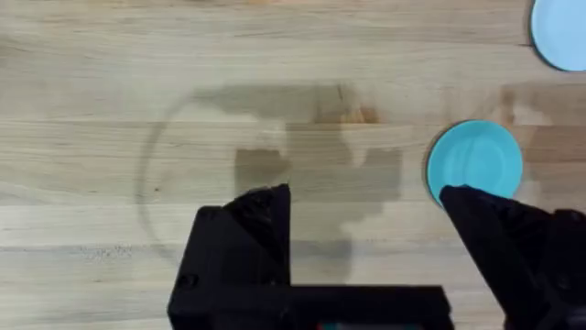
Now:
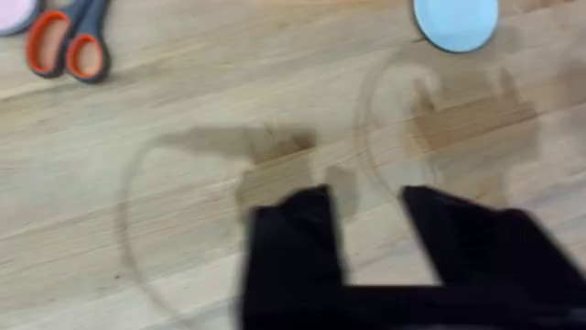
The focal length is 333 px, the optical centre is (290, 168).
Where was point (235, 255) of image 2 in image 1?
hidden
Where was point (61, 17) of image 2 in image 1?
out of view
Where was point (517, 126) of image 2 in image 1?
out of view
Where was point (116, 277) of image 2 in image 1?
[156, 189]
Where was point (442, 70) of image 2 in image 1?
[537, 84]
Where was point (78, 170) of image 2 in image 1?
[148, 78]
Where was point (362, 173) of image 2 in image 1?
[417, 165]
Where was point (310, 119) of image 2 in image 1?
[384, 95]
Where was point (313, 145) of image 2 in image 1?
[379, 121]
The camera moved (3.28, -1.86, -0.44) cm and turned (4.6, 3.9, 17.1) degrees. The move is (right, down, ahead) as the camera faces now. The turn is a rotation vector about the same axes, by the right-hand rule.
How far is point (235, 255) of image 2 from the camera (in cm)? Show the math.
In image 1: hidden, so can't triangulate
Depth by eye ~ 38.3 cm
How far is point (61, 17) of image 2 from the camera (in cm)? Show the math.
In image 1: out of view, so can't triangulate
Depth by eye ~ 34.4 cm
